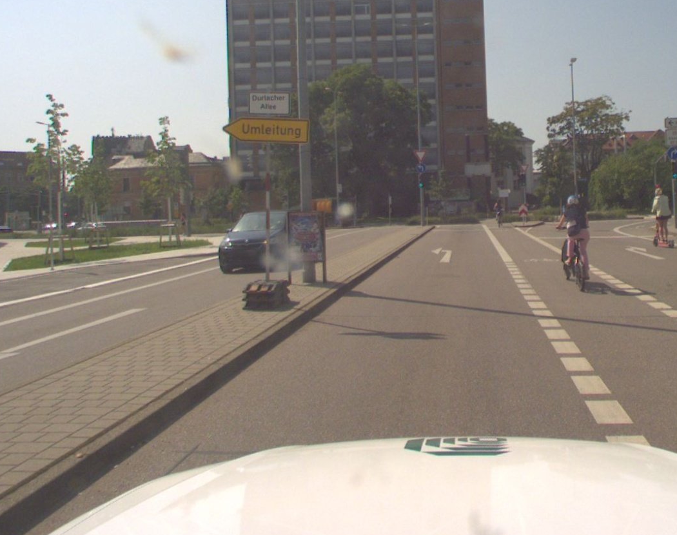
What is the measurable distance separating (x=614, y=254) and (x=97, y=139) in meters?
27.1

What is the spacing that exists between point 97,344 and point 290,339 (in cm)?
222

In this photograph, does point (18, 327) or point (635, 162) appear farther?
point (635, 162)

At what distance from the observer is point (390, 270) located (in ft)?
47.1

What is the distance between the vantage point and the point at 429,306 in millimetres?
9227

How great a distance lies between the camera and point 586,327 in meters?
7.23

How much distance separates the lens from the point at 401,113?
7585cm

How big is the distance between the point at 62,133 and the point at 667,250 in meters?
21.2

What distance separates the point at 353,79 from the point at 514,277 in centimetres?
6690

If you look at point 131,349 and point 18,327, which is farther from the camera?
point 18,327

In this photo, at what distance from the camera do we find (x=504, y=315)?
27.2 ft

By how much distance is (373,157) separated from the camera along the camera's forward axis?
75.0m

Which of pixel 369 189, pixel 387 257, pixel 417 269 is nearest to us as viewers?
pixel 417 269

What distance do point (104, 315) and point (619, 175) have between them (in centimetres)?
6506

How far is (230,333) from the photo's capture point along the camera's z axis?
7298 millimetres

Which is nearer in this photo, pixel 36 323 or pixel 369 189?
pixel 36 323

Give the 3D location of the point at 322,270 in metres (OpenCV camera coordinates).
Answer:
(-0.22, 0.03, 13.51)

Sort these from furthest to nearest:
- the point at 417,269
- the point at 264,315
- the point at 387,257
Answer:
the point at 387,257 > the point at 417,269 > the point at 264,315

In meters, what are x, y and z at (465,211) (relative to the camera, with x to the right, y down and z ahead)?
(15.72, -6.65, 73.35)

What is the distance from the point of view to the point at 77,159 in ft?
81.3

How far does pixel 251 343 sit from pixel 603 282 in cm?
662

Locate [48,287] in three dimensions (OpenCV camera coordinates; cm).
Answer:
(-612, 35, 1517)

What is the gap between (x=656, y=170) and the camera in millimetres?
58738
